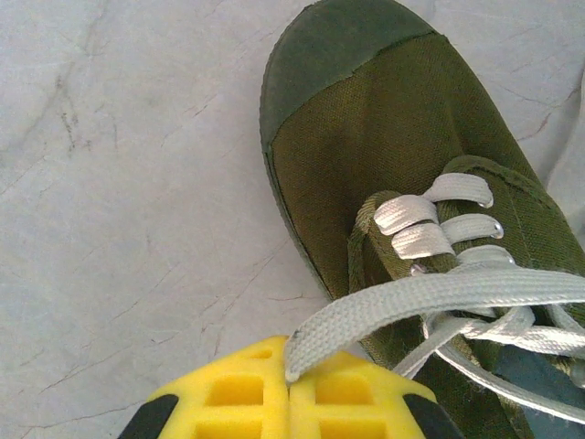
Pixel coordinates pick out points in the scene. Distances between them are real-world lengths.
If I drew a straight line from the spot at (205, 211) to the spot at (471, 333), how long would it be?
Approximately 0.128 meters.
If I drew a straight line from the spot at (43, 204) to the spot at (271, 219), how long would it be?
Approximately 0.118 meters.
If I drew a straight line from the spot at (141, 38) to the spot at (108, 160), how long would it be?
Approximately 0.070 meters.
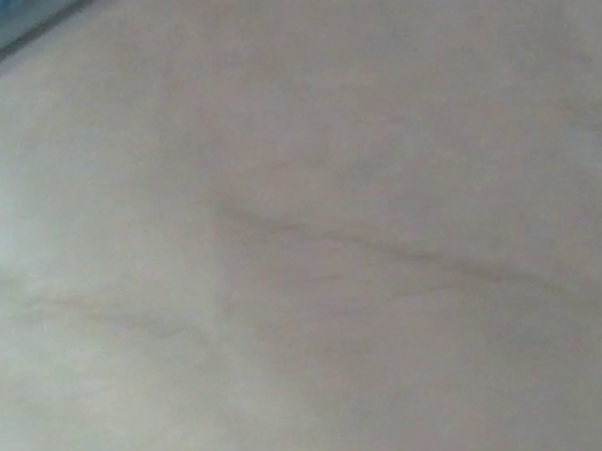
If I drew a straight line from the spot at (482, 2) to the spot at (237, 259), how long would it be?
Approximately 0.139 meters.
If I drew a straight line from the spot at (240, 171) to the spot at (228, 150), how long would it be?
Approximately 0.009 meters.
If I drew a straight line from the spot at (529, 259) to the spot at (257, 24), how long would it be?
Approximately 0.136 meters.
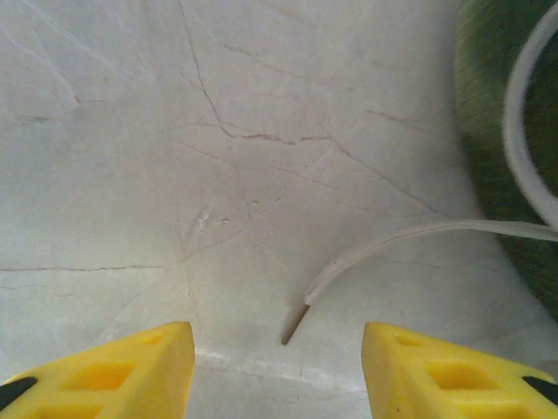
If I drew a straight line from the spot at (332, 200) to the spot at (296, 105), how long would it be?
Approximately 0.034 meters.
If I drew a straight line from the spot at (66, 283) to the spot at (44, 8), how long would it be?
Approximately 0.088 meters.
If I drew a straight line from the spot at (153, 230) to the spot at (280, 87), how long would it be?
Approximately 0.063 meters.
